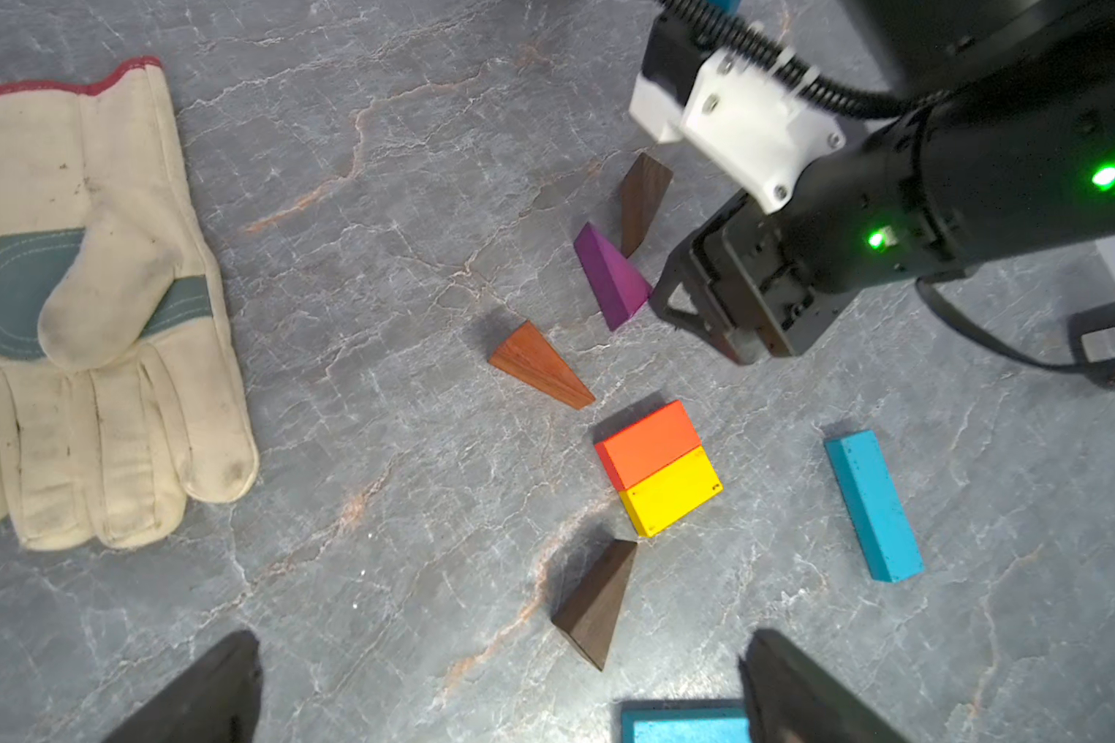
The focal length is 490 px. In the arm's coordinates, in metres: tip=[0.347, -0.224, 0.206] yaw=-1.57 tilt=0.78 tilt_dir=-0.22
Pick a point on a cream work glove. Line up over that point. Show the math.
Cream work glove: pixel (89, 412)
Spot straight below the gripper: (421, 577)
Offset right in the picture ≈ -0.168 m
Offset up in the picture ≈ 0.076 m
Picture right, in the arm's axes = (cos(yaw), sin(yaw)) = (cos(-1.57), sin(-1.57)) = (0.001, -1.000)
Picture up, in the arm's axes = (-sin(yaw), cos(yaw)) = (1.000, 0.001)
Move = offset right × picture right + offset up × picture up = -0.168 × (0.001, -1.000) + 0.076 × (1.000, 0.001) = (0.076, 0.168) m
New position = tip + move = (0.347, -0.224) + (0.076, 0.168) = (0.423, -0.056) m
Distance to move = √(0.076² + 0.168²) = 0.184 m
Lined up already (within 0.02 m)? 0.184 ≥ 0.02, so no
